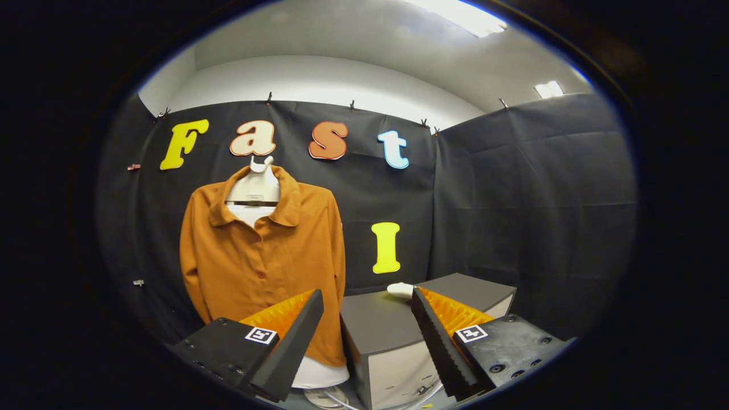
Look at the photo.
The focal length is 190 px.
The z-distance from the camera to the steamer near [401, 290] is 0.51m.
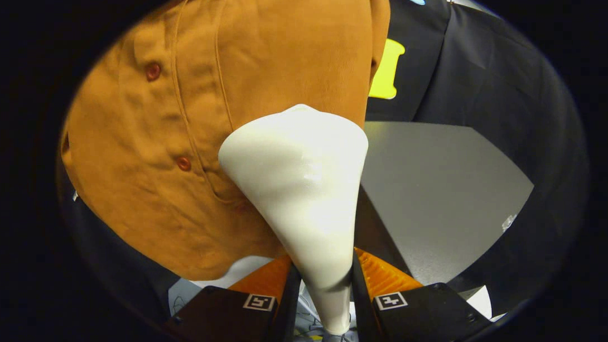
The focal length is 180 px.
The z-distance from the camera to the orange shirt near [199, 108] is 0.11m.
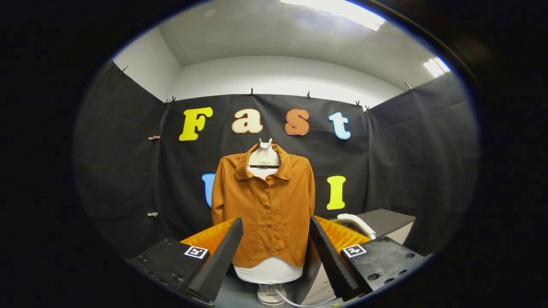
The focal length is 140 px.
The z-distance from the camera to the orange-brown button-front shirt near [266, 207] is 0.53m.
